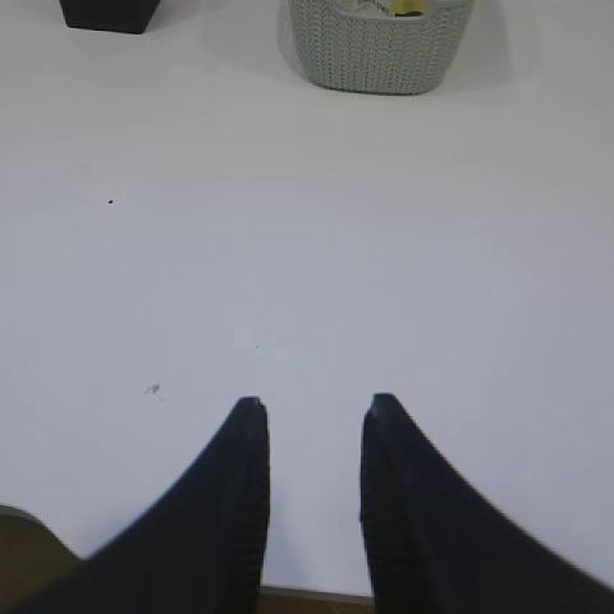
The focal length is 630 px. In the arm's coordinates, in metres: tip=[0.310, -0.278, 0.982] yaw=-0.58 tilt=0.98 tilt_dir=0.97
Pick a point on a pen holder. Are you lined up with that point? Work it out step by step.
Pen holder: at (351, 51)
Spot straight below the gripper: (293, 571)
Error right in the image ≈ 0.047 m
Error up in the image ≈ 0.383 m
Image right, in the arm's axes = (cos(yaw), sin(yaw)) = (cos(-0.58), sin(-0.58)) = (0.836, -0.548)
Image up, in the arm's axes = (-sin(yaw), cos(yaw)) = (0.548, 0.836)
Move = error right * image right + error up * image up = 0.047 * (0.836, -0.548) + 0.383 * (0.548, 0.836) = (0.249, 0.294) m
New position = tip + move = (0.310, -0.278) + (0.249, 0.294) = (0.559, 0.016) m
Length of the move = sqrt(0.249^2 + 0.294^2) = 0.385 m
Lined up (within 0.02 m)? 0.385 >= 0.02, so no
